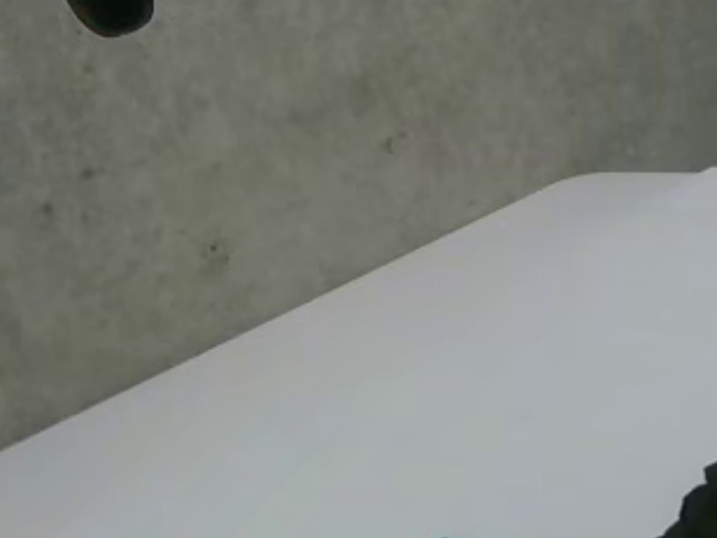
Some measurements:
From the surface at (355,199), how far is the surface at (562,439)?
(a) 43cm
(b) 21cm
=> a
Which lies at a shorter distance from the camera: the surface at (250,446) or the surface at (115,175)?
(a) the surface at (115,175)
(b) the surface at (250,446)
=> b
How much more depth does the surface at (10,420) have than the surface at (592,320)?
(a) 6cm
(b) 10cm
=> b
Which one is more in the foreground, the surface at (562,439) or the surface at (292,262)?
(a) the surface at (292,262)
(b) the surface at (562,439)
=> b
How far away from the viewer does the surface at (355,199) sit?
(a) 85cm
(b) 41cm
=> a
